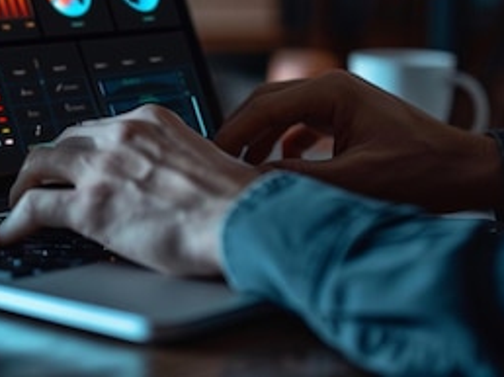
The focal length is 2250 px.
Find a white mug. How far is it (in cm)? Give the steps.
Location: (422, 81)
Edges: (350, 53), (489, 106)
Apparent size = √((489 − 350)² + (106 − 53)²) = 149 px
Physical size ≈ 9.9 cm
Distance = focal length × physical size / apparent size = 2250 × 9.9 / 149 = 149.5 cm
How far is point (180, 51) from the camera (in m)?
1.315
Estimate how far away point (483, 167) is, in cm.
114.5
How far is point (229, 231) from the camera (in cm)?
97.0
